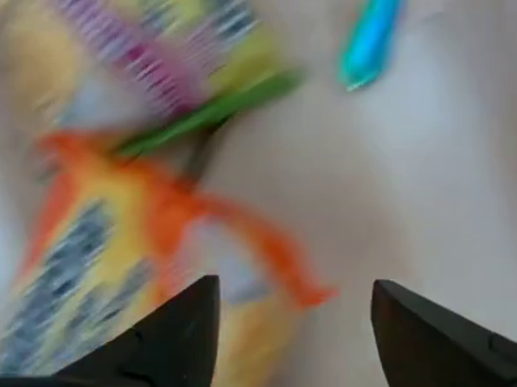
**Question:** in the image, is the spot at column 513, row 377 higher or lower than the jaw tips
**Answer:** lower

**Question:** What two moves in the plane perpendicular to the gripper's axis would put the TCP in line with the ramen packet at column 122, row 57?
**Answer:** left: 0.060 m, up: 0.059 m

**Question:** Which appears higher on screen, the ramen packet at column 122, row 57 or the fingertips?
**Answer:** the ramen packet at column 122, row 57

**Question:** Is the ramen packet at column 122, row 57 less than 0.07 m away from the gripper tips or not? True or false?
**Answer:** false

